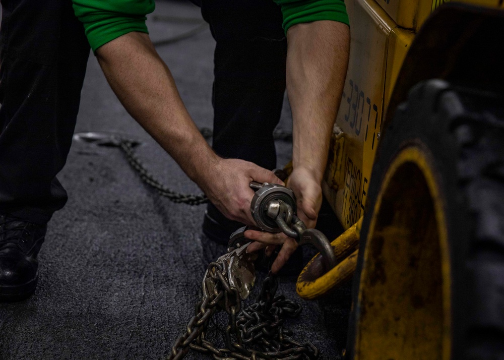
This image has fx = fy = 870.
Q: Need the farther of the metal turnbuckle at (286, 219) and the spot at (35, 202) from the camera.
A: It would be the spot at (35, 202).
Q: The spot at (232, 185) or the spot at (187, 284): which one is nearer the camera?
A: the spot at (232, 185)
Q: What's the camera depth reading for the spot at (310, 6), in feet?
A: Maybe 5.5 ft.
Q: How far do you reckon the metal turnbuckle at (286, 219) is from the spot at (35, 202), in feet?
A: Straight line: 2.2 ft.
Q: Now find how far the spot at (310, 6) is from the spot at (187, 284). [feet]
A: It's about 2.1 ft.
